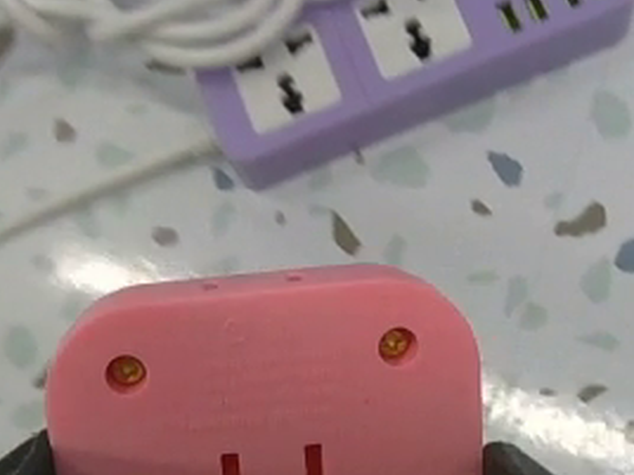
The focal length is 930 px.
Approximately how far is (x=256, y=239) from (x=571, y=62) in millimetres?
135

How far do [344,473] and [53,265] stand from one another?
26.8 cm

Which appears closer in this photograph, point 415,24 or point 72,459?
point 72,459

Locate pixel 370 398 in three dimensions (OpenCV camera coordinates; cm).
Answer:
(0.7, 2.3, 13.0)

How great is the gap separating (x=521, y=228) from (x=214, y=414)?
0.239 metres

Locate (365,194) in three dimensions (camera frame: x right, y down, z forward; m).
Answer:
(0.018, -0.015, 0.361)

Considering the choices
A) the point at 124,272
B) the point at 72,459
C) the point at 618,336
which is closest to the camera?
the point at 72,459

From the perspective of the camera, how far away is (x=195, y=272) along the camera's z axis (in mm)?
363

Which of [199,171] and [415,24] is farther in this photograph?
[199,171]

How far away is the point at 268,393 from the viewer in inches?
5.06

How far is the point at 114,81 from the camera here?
15.46 inches

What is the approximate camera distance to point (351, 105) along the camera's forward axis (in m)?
0.339

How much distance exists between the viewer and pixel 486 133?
0.360 meters

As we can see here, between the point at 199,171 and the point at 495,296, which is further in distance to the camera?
the point at 199,171

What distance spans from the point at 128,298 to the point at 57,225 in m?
0.264

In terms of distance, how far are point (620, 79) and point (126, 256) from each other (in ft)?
0.655

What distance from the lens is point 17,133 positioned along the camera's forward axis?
1.292 feet

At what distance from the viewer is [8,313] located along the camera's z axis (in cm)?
37.2

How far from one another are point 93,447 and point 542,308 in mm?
239

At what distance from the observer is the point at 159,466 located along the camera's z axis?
12.9 centimetres

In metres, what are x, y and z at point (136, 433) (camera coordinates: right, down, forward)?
(-0.025, 0.028, 0.128)

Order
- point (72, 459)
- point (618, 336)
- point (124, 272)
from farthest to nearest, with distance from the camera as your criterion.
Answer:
point (124, 272) → point (618, 336) → point (72, 459)

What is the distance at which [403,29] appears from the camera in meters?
0.344
